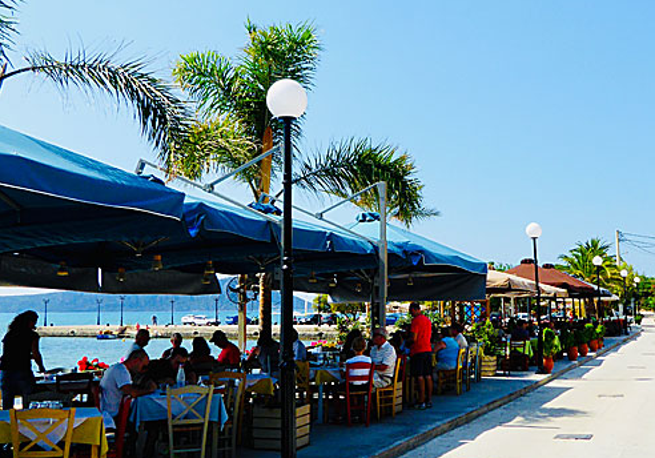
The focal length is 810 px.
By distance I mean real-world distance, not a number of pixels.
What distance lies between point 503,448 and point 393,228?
6.90 meters

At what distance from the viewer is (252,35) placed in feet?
65.5

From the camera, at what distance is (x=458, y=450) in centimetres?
1026

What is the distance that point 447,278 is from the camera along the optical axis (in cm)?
1997

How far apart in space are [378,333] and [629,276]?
211 ft

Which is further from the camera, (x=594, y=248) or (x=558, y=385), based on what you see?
(x=594, y=248)

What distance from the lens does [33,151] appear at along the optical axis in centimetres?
595

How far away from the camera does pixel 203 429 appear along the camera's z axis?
332 inches

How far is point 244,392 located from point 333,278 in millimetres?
10426

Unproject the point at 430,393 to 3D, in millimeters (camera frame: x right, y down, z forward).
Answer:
(1794, 2843, 14019)

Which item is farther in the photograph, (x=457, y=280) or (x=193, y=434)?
(x=457, y=280)

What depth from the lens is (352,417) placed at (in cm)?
1249

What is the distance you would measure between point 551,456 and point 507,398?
5825mm

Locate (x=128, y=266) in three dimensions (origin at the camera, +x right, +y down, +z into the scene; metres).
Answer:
(-3.08, 0.58, 12.94)

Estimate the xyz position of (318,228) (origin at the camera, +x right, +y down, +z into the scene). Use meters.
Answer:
(-0.12, -0.01, 11.87)

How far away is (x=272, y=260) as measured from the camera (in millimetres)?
14800

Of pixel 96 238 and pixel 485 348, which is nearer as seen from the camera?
pixel 96 238

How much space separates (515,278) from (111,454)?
56.0ft

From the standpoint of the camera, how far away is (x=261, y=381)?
35.4 feet

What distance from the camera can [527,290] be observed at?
77.8ft

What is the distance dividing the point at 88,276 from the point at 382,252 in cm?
486

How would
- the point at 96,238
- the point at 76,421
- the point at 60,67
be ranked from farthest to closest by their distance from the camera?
the point at 60,67
the point at 96,238
the point at 76,421

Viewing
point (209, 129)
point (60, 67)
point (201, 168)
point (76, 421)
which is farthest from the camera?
point (201, 168)
